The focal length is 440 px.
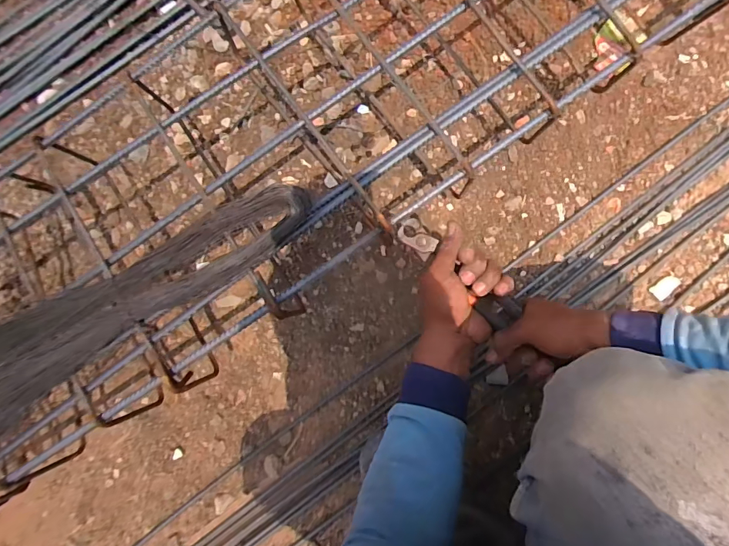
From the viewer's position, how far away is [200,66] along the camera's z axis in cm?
70.8

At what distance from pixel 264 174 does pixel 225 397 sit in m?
0.35

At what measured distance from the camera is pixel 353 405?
658 mm

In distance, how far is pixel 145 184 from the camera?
2.337 ft

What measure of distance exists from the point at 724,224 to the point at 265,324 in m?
0.69

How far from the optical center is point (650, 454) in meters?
0.22

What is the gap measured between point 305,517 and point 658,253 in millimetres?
636

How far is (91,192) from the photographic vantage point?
2.416ft

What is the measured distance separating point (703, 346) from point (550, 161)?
37.4 cm

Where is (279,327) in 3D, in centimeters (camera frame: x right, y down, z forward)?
(-12.9, 8.2, 67.7)

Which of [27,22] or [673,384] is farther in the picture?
[27,22]

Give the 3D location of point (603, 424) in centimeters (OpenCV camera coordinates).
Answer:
(12.7, 8.0, 23.6)

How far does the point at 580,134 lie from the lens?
2.102 feet

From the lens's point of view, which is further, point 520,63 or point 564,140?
point 564,140

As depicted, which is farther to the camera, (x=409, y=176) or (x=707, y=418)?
(x=409, y=176)

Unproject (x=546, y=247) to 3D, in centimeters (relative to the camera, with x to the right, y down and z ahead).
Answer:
(26.8, -3.9, 63.8)

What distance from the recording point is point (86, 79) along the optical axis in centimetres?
72.5

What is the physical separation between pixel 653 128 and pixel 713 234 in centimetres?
17.4

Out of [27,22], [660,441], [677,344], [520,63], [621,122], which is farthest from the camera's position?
[27,22]

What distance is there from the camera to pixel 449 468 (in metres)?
0.40

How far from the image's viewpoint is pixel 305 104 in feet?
2.24

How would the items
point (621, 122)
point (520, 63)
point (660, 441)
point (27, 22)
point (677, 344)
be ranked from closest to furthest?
point (660, 441), point (677, 344), point (520, 63), point (621, 122), point (27, 22)

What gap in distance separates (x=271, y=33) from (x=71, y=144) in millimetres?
381
